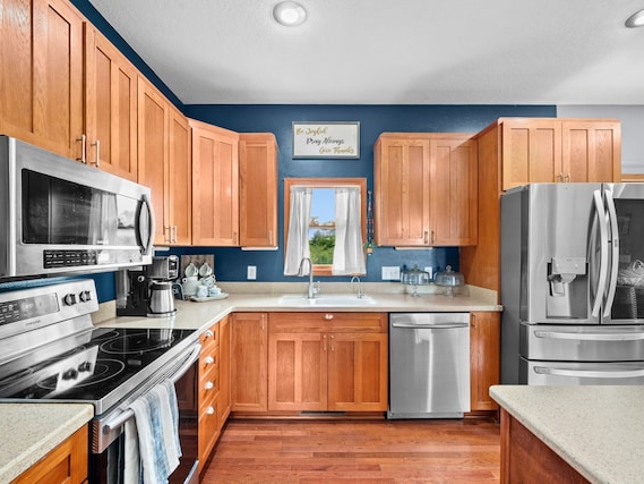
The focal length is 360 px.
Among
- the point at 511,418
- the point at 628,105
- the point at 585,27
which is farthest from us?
the point at 628,105

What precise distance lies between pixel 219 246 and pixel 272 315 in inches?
32.0

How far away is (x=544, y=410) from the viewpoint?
939mm

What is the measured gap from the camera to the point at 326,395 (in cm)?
269

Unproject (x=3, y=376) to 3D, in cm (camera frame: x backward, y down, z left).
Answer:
(-123, 44, 104)

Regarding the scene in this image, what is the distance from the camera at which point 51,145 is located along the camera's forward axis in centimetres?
134

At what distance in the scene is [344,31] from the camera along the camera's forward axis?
7.32ft

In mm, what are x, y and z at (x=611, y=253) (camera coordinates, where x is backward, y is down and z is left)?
(-2214, 71, -1828)

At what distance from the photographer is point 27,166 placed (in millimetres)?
1161

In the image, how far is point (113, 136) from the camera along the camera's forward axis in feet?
5.75

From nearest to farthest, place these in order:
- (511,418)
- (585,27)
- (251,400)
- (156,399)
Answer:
(511,418) → (156,399) → (585,27) → (251,400)

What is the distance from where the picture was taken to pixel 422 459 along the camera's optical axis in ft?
7.31

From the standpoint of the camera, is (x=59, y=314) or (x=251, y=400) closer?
(x=59, y=314)

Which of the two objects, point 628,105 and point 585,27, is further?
point 628,105

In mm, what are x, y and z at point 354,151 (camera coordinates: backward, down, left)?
(-3351, -838, -308)

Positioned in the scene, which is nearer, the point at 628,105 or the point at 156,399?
the point at 156,399

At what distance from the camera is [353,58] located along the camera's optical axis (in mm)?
2545

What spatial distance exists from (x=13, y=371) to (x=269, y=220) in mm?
1998

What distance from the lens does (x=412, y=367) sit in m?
2.65

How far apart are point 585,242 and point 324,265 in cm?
204

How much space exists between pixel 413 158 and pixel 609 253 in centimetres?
153

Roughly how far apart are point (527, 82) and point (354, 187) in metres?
1.64

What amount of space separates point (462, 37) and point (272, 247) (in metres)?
2.06
